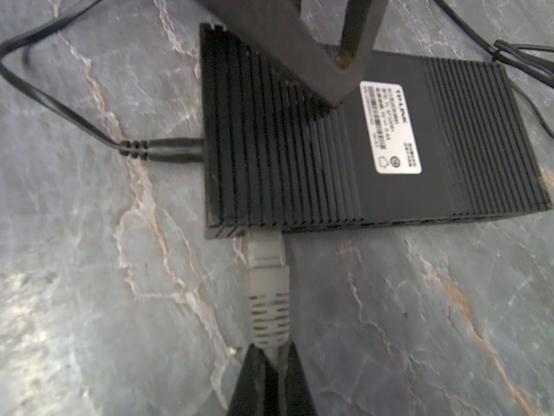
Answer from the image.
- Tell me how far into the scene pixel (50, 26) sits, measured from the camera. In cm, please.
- 10.8 cm.
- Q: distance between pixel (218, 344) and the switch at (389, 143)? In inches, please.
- 3.6 in.
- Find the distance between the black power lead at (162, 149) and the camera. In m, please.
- 0.110 m.
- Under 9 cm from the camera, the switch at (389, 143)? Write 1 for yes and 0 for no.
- 0
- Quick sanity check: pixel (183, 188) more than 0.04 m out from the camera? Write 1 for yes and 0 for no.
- 1
